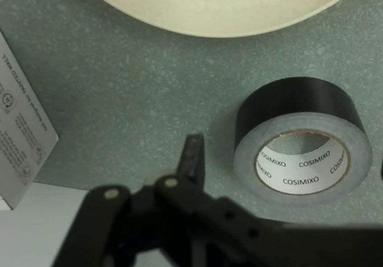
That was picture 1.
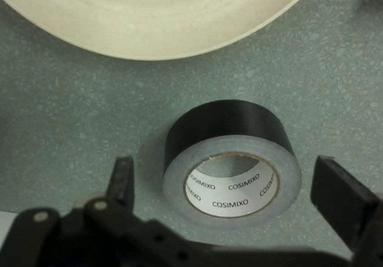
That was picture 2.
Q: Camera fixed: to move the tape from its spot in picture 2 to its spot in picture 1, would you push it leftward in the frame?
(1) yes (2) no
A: 2
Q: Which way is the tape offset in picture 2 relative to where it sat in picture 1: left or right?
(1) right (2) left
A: 2
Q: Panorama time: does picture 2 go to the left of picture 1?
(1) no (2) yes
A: 1
